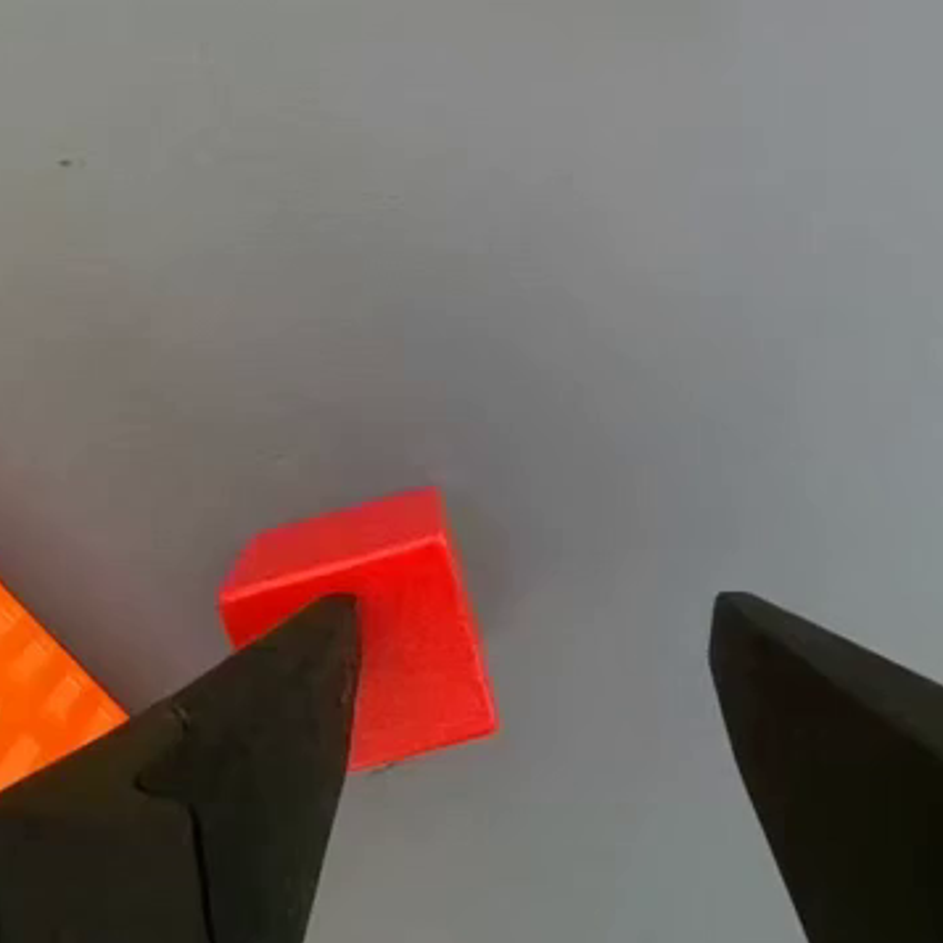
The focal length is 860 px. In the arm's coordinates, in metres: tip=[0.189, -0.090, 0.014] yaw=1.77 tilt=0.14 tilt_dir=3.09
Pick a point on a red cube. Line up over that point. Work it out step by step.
Red cube: at (371, 629)
Where the gripper would land: (511, 569)
Offset right in the picture ≈ -0.019 m
Offset up in the picture ≈ 0.001 m
Picture right, in the arm's axes = (cos(yaw), sin(yaw)) = (cos(1.77), sin(1.77)) = (-0.198, 0.980)
Picture up, in the arm's axes = (-sin(yaw), cos(yaw)) = (-0.980, -0.198)
Move = offset right · picture right + offset up · picture up = -0.019 · (-0.198, 0.980) + 0.001 · (-0.980, -0.198) = (0.003, -0.019) m
Target = tip + move = (0.189, -0.090) + (0.003, -0.019) = (0.192, -0.109) m
Length of the move = √(0.003² + (-0.019)²) = 0.019 m
Lined up already (within 0.02 m)? 0.019 < 0.02, so yes
